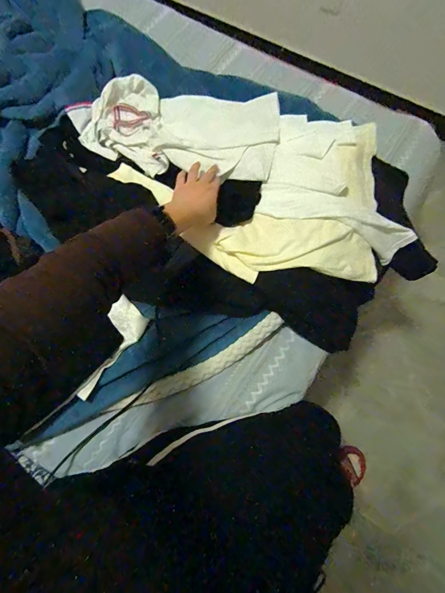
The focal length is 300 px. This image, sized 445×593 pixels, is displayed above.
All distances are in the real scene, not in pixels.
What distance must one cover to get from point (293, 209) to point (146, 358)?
412 millimetres

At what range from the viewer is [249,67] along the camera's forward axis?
802mm

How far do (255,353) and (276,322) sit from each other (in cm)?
7.4

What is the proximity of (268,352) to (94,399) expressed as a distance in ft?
1.10

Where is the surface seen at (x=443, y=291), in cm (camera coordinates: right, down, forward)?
(93.9, -2.2, 126.7)

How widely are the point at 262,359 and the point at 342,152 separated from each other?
453 millimetres

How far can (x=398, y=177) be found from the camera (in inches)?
26.45

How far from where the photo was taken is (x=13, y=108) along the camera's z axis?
721 mm

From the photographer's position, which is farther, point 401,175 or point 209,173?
point 401,175

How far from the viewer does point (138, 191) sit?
601 millimetres

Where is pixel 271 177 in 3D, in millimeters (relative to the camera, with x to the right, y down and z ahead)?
(101, -245, 611)

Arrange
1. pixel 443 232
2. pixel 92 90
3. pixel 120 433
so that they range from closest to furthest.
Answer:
pixel 120 433 < pixel 92 90 < pixel 443 232

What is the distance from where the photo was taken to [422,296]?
1.32 m

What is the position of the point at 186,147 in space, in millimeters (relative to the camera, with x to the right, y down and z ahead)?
(-76, -312, 623)

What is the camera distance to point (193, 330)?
57.6 cm

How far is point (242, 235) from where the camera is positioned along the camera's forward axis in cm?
58.0

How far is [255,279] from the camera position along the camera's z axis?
56.2 centimetres

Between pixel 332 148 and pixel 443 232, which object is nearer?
pixel 332 148

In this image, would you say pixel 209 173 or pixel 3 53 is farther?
pixel 3 53

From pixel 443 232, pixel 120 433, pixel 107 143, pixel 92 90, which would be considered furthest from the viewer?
pixel 443 232

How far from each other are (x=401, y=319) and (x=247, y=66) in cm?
101.9

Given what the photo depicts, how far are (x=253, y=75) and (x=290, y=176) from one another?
41.3 cm

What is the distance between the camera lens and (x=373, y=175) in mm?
628
